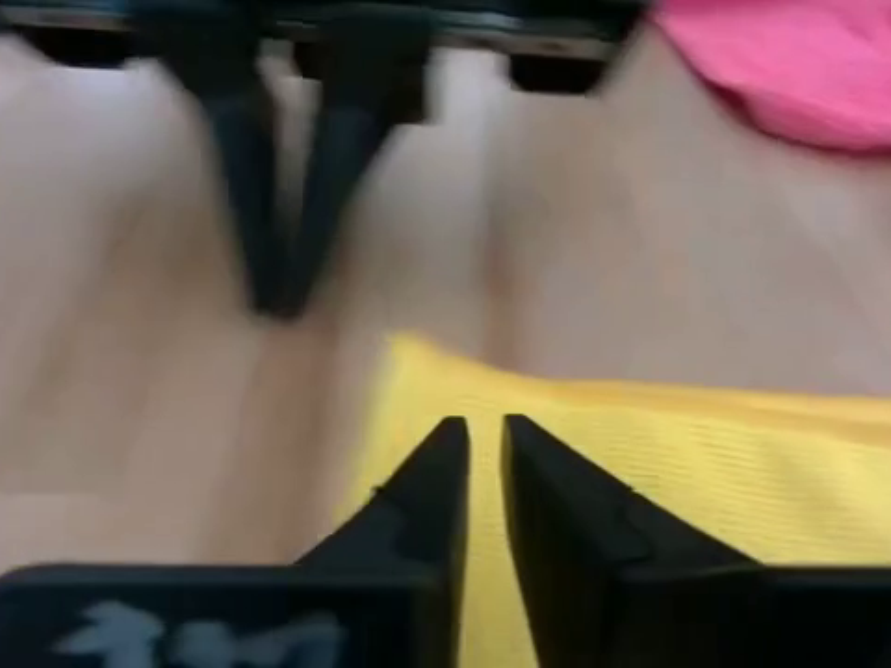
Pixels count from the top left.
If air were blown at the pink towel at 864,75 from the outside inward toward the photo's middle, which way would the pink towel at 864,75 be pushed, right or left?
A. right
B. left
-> B.
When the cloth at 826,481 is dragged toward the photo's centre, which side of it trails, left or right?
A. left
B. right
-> B.
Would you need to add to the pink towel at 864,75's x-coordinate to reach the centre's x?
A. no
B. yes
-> A.
